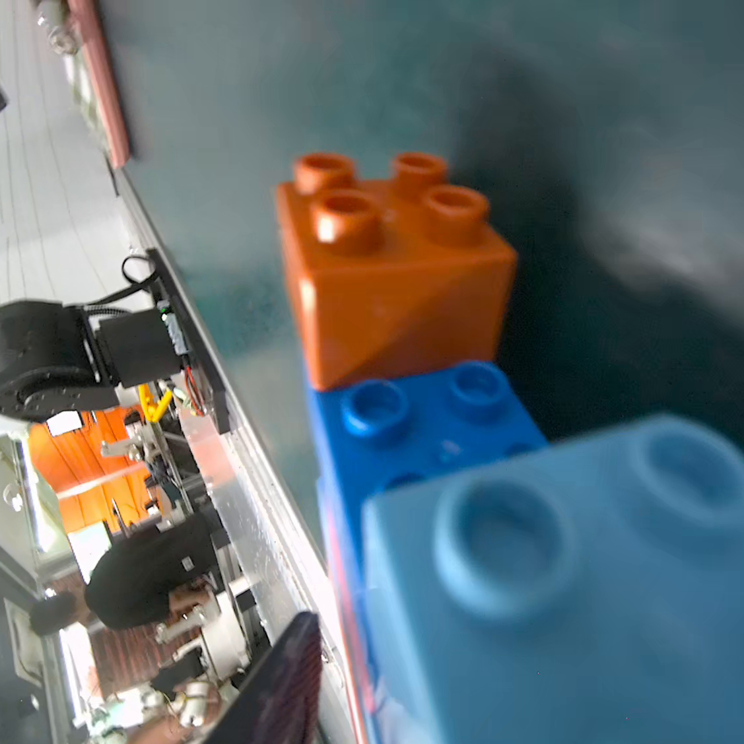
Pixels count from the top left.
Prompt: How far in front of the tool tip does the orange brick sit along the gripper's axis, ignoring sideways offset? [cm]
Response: 0.6 centimeters

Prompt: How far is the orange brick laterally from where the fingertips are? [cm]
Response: Left 0.2 centimeters

